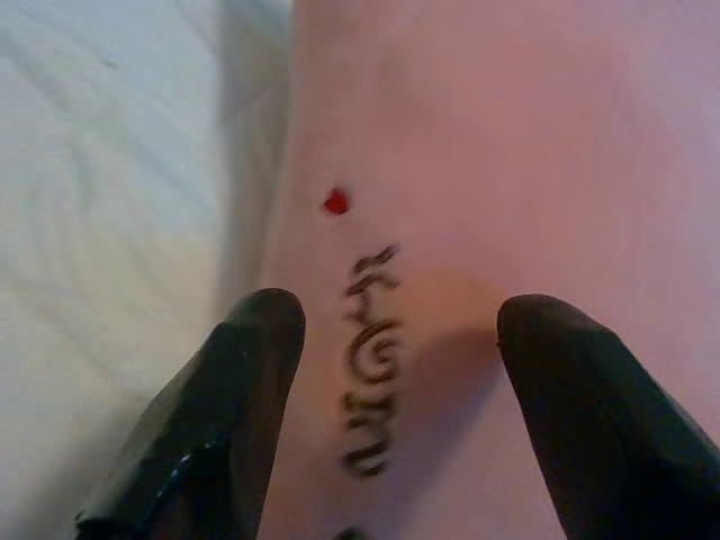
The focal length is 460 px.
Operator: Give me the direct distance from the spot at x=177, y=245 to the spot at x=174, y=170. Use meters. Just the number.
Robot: 0.04
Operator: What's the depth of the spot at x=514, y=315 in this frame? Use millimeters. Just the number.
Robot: 96
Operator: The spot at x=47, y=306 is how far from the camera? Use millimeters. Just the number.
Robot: 147
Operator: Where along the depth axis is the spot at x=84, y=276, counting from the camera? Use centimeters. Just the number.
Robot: 16
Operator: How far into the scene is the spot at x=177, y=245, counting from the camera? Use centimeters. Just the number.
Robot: 18
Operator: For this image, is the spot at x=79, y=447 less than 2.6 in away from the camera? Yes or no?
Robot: No.
